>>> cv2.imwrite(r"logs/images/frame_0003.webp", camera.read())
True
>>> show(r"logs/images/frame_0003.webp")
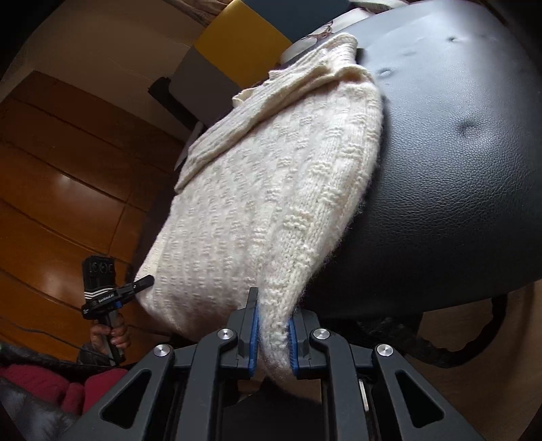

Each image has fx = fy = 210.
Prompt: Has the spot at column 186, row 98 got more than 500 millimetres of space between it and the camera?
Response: yep

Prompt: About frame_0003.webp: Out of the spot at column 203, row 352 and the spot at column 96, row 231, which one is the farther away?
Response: spot at column 96, row 231

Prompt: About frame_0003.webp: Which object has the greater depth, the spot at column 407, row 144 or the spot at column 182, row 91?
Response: spot at column 182, row 91

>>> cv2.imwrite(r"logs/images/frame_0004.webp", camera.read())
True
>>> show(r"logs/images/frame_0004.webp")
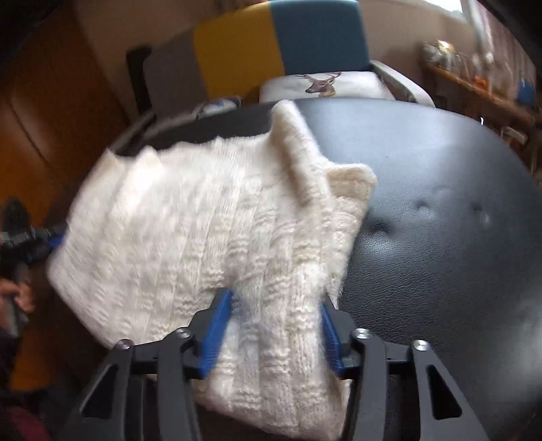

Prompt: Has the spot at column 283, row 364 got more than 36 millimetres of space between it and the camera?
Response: yep

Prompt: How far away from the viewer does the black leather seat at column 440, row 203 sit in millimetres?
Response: 148

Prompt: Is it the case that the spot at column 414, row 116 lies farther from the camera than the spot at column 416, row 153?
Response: yep

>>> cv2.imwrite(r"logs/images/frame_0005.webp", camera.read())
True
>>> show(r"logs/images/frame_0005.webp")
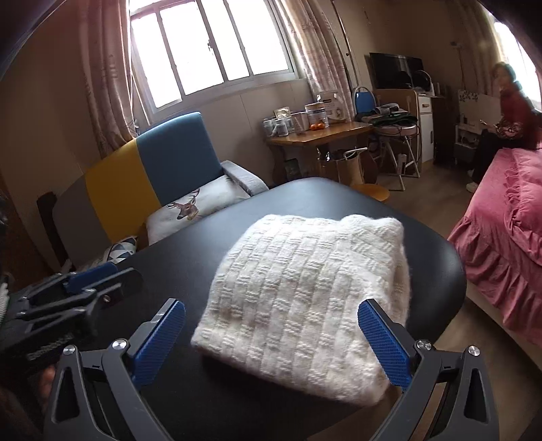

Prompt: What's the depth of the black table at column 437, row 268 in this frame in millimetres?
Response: 249

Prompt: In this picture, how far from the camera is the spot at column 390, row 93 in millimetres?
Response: 1219

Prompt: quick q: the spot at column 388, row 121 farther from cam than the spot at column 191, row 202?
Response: yep

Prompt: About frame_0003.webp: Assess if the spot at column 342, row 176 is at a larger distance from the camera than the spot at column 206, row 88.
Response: nope

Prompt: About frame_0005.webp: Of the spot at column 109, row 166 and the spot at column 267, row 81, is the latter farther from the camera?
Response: yep

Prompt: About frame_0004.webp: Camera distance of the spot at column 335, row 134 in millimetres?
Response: 242

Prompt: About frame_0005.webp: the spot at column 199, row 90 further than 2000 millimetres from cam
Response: nope

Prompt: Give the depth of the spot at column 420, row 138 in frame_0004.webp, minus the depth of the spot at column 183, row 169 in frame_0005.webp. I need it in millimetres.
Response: -733

